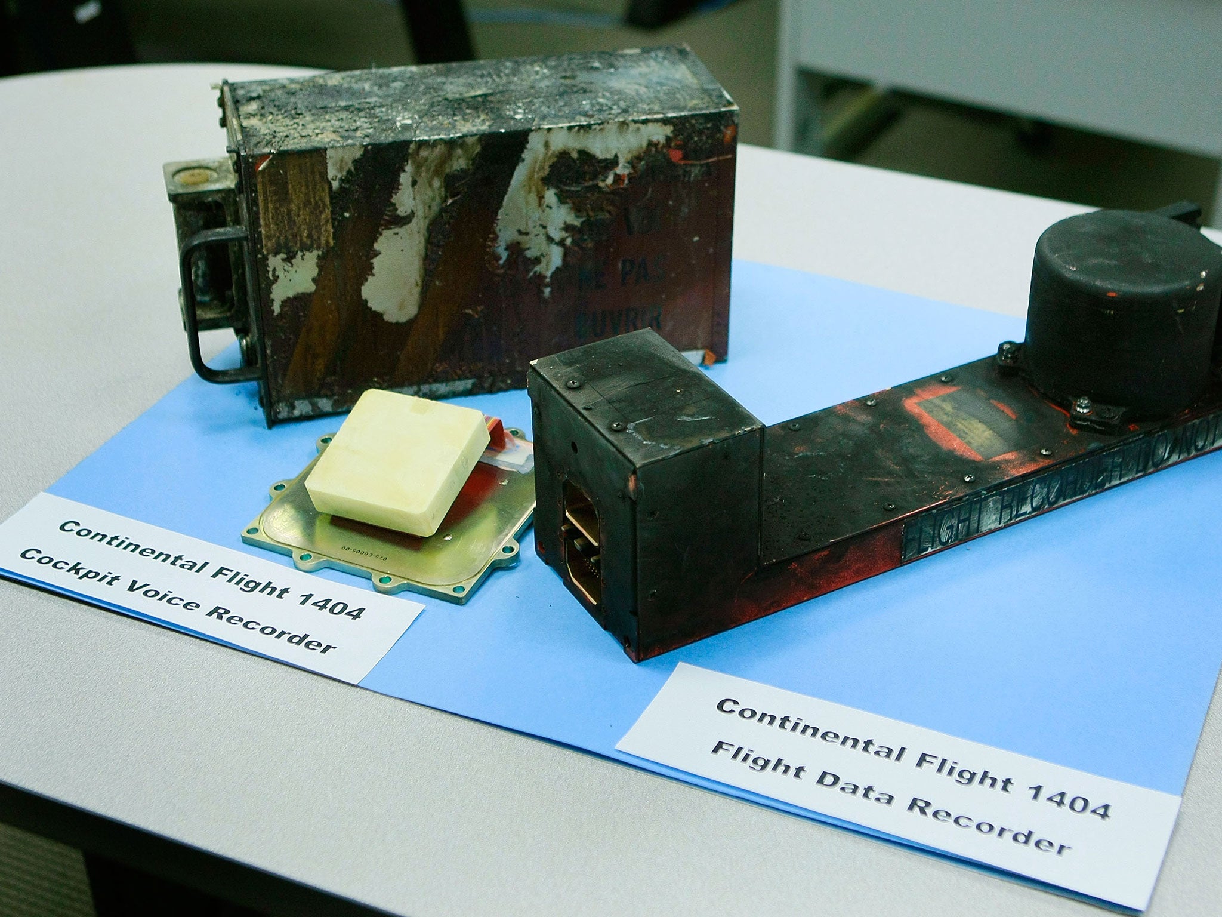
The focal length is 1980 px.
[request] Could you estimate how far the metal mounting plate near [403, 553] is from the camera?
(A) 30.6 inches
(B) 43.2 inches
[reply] (B) 43.2 inches
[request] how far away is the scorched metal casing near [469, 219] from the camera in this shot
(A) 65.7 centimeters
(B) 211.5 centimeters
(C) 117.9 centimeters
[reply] (C) 117.9 centimeters
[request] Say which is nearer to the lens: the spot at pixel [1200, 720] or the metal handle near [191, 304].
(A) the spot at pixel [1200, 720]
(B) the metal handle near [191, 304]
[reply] (A) the spot at pixel [1200, 720]
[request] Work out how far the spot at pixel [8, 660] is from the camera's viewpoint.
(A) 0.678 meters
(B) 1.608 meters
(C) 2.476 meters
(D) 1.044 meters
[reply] (D) 1.044 meters
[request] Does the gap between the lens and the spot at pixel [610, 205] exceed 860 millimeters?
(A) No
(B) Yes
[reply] (B) Yes
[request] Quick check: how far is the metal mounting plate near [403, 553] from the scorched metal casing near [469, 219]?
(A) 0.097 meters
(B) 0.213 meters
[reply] (B) 0.213 meters
